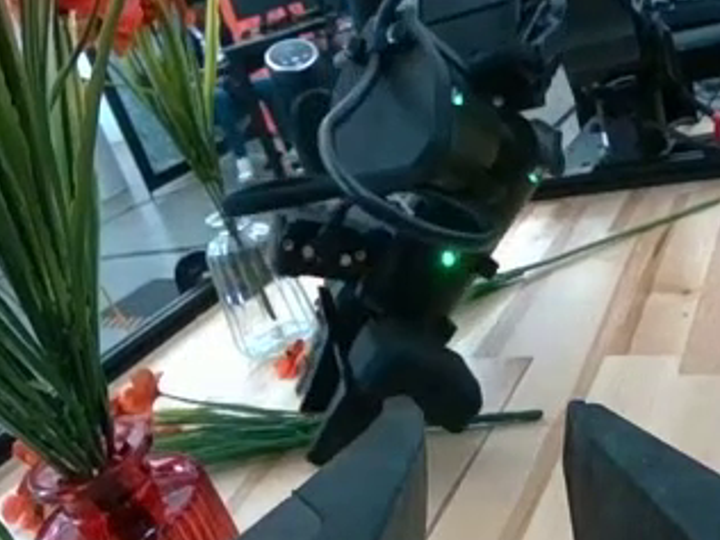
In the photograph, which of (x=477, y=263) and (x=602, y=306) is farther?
(x=602, y=306)

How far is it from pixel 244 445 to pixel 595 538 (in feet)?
1.235

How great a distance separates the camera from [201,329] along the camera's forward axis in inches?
26.18

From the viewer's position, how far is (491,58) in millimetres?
359

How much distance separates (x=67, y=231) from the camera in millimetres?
189

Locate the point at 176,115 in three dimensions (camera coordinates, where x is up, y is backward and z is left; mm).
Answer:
(95, -474, 112)

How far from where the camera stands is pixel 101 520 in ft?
0.671

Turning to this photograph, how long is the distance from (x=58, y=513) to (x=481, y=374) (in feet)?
0.920

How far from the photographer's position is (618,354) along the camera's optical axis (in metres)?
0.408

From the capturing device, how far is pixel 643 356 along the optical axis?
397 mm

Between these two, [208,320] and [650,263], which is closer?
[650,263]

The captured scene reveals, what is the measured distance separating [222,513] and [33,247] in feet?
0.323

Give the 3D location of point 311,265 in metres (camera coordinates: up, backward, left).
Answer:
(0.002, -0.373, 0.023)

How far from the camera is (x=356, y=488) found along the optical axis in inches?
2.97

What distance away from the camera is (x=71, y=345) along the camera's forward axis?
0.197 metres

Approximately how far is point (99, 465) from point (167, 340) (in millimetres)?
465

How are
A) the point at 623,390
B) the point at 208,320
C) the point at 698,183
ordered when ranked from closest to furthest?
1. the point at 623,390
2. the point at 698,183
3. the point at 208,320

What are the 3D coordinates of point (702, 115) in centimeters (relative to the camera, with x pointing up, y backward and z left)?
(14.4, -66.2, -31.8)

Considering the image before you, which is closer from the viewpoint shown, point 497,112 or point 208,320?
point 497,112

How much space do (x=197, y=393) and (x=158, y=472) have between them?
0.337 m

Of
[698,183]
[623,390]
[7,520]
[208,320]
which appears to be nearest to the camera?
[623,390]

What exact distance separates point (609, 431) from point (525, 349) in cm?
36.6

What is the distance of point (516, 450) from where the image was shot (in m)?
0.360
